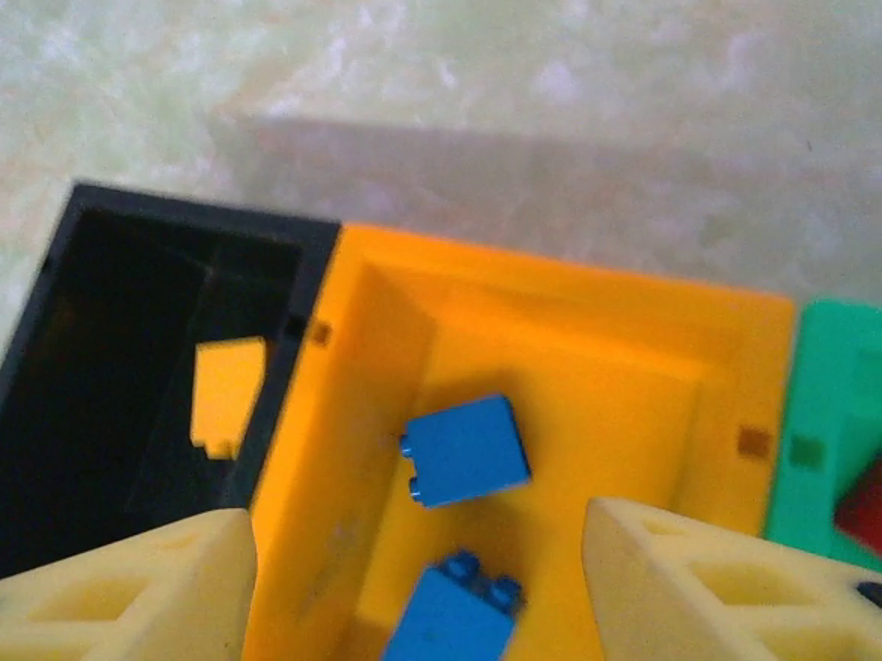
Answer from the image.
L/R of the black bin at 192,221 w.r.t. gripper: left
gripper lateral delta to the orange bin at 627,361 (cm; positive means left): -7.7
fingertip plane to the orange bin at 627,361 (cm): 11.0
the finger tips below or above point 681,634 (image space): above
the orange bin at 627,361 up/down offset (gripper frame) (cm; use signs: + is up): -3.4
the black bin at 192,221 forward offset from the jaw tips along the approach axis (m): 0.123
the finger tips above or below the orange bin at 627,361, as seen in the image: below
